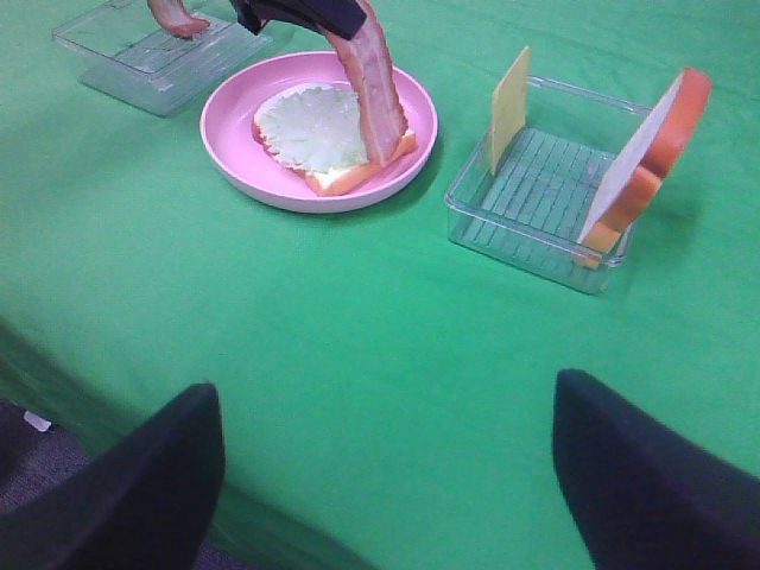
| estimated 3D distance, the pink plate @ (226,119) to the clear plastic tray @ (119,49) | 18.8 cm |
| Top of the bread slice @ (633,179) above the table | 12.8 cm |
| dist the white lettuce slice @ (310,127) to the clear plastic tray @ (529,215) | 20.0 cm |
